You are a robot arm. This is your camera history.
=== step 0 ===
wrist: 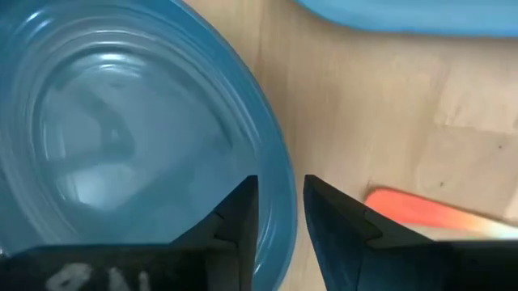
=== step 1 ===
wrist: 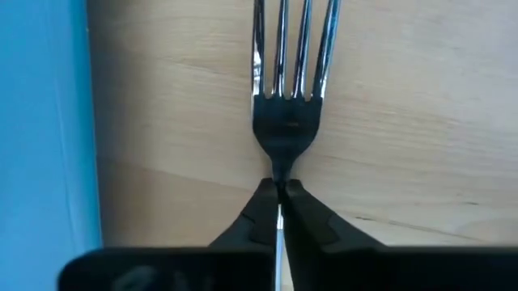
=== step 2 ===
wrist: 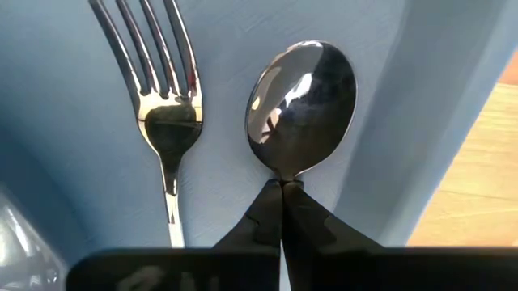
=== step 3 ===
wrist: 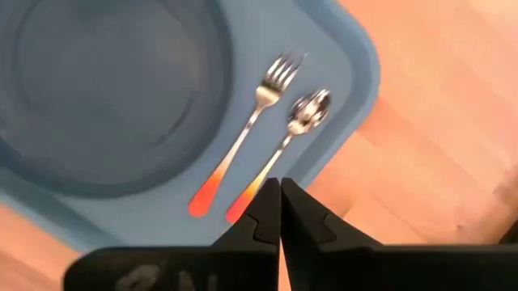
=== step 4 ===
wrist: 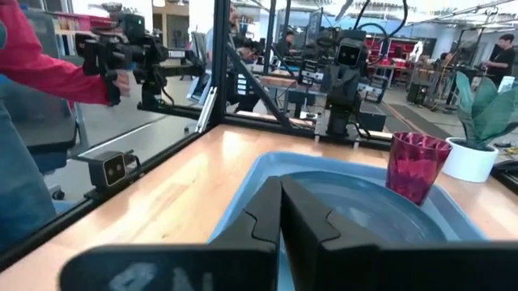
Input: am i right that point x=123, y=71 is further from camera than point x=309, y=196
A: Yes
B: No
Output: A
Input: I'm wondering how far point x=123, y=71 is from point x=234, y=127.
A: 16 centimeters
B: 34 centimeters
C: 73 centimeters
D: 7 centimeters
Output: B
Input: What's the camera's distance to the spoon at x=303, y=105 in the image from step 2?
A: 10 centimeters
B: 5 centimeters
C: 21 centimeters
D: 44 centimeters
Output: A
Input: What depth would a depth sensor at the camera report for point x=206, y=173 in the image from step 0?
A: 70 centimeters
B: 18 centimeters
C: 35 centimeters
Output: B
